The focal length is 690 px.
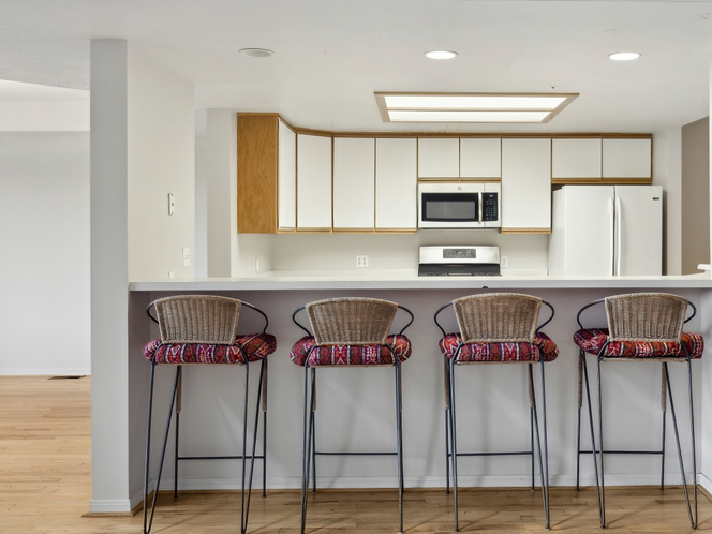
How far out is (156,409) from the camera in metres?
3.44

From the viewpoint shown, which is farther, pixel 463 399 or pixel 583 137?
pixel 583 137

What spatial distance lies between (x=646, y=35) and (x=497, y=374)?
1.69m

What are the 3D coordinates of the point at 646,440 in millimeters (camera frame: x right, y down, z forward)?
(1412, 844, 3261)

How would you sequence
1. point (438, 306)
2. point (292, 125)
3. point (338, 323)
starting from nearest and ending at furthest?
1. point (338, 323)
2. point (438, 306)
3. point (292, 125)

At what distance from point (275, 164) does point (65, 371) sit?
9.32 feet

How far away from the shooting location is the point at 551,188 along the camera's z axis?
5709 mm

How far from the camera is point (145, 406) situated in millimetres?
3418

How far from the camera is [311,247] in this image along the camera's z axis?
246 inches

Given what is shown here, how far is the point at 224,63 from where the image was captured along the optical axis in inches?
139

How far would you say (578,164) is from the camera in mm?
5608

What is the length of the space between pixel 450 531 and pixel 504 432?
63 centimetres

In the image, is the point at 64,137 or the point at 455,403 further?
the point at 64,137

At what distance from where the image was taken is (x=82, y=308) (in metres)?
6.32

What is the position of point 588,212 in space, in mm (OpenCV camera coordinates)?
(1841, -429, 5298)

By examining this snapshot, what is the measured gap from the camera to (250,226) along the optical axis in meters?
5.12

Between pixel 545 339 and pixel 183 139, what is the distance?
2.19 m

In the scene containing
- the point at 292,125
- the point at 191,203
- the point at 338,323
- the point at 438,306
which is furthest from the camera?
the point at 292,125

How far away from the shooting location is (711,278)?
10.0 feet

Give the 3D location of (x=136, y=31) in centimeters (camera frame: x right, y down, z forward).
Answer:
(-92, -100, 301)

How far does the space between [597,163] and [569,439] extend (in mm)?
3021

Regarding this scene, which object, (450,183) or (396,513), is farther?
(450,183)

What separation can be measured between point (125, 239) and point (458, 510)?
6.21 ft
